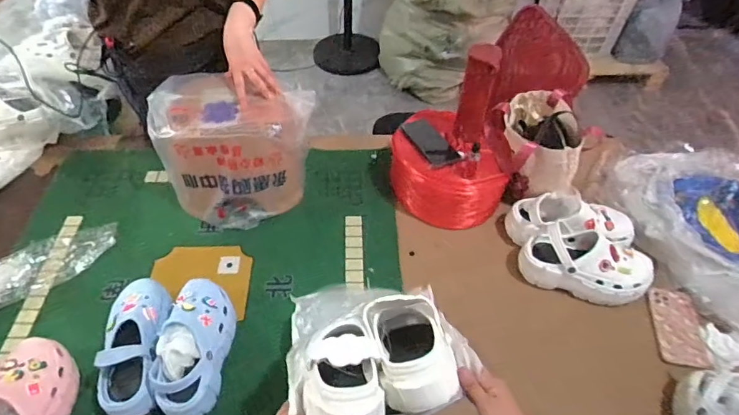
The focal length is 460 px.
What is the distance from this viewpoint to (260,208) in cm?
100.1

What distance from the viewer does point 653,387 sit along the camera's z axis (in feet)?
2.656

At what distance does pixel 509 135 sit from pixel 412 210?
0.261 m

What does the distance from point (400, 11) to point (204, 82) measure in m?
1.218

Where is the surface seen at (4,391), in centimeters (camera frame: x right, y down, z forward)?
(-55.0, 27.7, 65.7)

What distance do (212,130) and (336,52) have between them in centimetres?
150.3

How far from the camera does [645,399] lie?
80.2cm

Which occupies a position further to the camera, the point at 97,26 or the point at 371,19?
the point at 371,19

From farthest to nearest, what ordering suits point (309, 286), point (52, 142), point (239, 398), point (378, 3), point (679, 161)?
point (378, 3) > point (52, 142) > point (679, 161) > point (309, 286) > point (239, 398)

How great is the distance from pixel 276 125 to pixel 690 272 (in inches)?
33.88

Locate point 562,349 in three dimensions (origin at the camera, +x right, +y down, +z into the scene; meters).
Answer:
(0.358, 0.265, 0.855)

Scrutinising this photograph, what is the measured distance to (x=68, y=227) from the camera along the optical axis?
0.991m

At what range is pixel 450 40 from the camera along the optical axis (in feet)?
6.323

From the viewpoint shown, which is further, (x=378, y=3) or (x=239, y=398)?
(x=378, y=3)

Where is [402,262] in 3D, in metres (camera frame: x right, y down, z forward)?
(0.068, 0.117, 0.973)

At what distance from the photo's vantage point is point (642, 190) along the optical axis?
1003 millimetres

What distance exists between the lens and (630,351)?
84.7 centimetres

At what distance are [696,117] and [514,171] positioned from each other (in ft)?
4.514

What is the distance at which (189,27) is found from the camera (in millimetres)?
1019

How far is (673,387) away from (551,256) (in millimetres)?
294

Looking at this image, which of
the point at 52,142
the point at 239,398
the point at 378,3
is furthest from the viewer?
the point at 378,3

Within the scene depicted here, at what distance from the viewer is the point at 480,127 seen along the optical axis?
39.87 inches

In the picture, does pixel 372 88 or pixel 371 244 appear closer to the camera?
pixel 371 244
